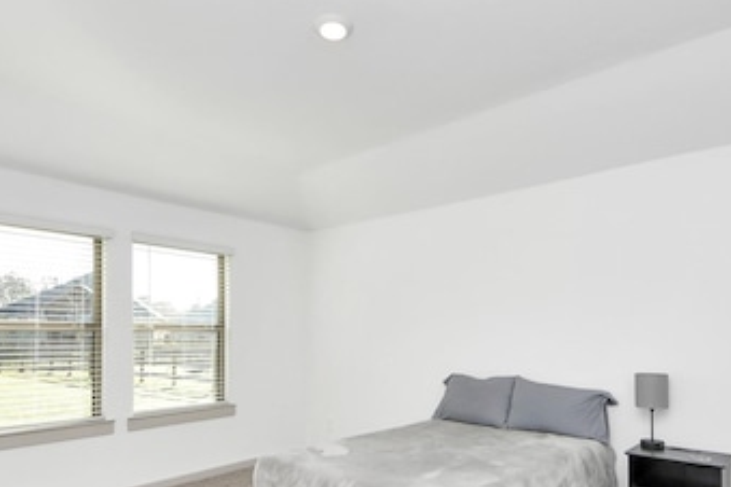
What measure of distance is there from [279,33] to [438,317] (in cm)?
275

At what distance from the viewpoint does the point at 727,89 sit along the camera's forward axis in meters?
3.05

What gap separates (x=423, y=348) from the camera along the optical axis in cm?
474

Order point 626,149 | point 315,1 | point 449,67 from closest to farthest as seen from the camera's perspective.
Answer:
point 315,1
point 449,67
point 626,149

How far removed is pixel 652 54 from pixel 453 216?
2.04m

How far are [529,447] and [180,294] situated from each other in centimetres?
328

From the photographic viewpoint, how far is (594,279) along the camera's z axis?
3.78 m

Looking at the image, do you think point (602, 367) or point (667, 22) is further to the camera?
point (602, 367)

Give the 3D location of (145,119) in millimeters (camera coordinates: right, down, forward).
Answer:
(-1443, -777, 3727)

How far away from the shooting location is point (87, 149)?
392 centimetres

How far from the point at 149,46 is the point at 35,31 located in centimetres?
50

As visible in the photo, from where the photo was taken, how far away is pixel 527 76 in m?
3.18

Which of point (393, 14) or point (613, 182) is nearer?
point (393, 14)

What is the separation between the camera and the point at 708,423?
312 cm

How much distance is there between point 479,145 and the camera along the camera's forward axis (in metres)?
4.00

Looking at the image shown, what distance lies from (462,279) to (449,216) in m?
0.57

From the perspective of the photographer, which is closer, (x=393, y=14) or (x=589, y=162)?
(x=393, y=14)

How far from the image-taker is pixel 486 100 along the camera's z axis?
348cm

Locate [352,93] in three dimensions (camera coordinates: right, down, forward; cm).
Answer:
(-7, -86, 337)

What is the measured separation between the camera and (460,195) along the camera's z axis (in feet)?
15.1

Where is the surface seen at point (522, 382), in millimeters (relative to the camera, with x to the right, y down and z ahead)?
(1180, 1055, 3855)

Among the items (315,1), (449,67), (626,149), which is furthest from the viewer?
(626,149)

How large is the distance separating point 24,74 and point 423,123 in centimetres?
237
